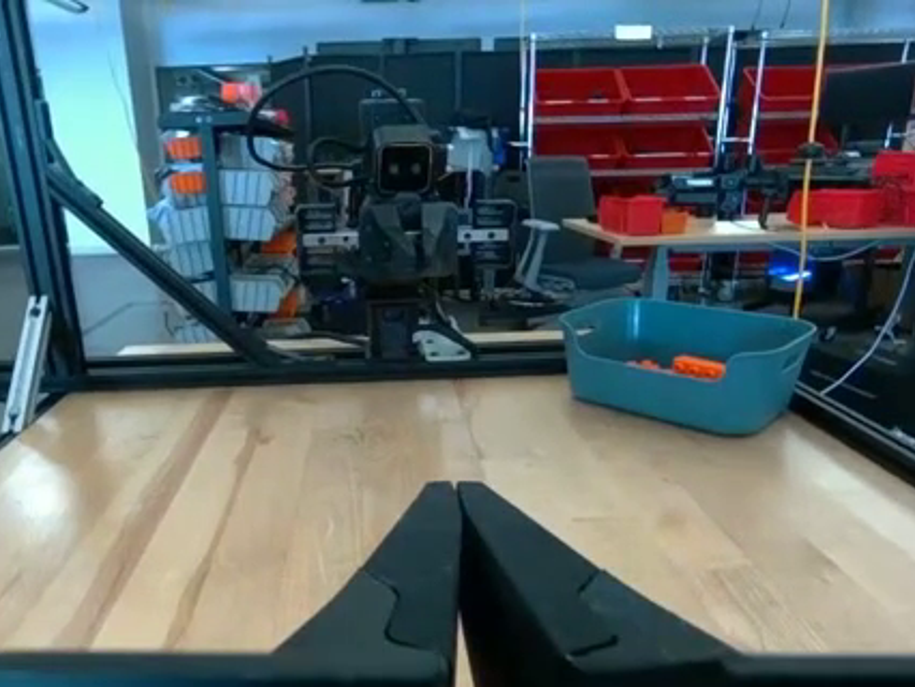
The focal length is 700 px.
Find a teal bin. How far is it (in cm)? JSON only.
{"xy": [619, 331], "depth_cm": 73.3}
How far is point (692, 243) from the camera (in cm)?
237.2
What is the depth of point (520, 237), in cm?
384.6
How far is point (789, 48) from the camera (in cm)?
385.1
